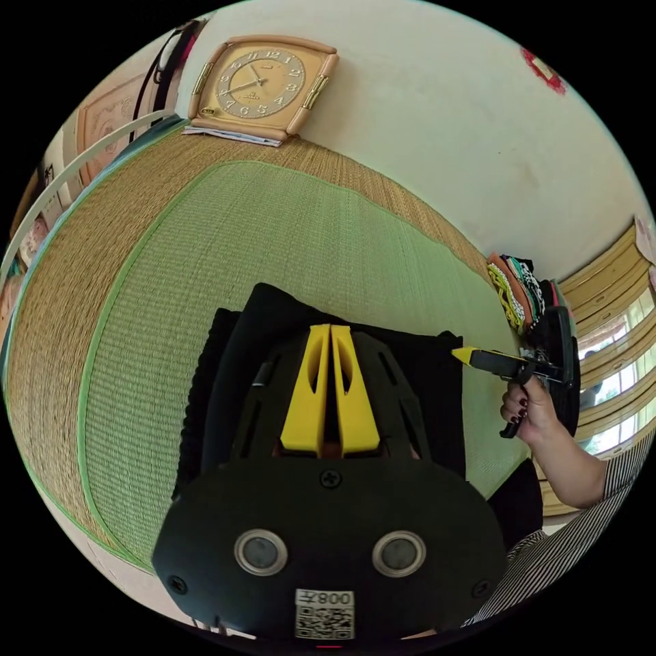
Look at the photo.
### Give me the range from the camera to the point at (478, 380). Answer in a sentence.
In camera coordinates, the point at (478, 380) has a depth of 14.4 inches.

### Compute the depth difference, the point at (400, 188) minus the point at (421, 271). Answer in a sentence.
The difference in camera distance, the point at (400, 188) minus the point at (421, 271), is 6.4 inches.

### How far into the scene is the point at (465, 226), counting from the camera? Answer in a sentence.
From the viewpoint of this photo, the point at (465, 226) is 26.7 inches away.

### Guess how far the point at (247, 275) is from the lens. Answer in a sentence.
As far as I can tell, the point at (247, 275) is 8.8 inches from the camera.

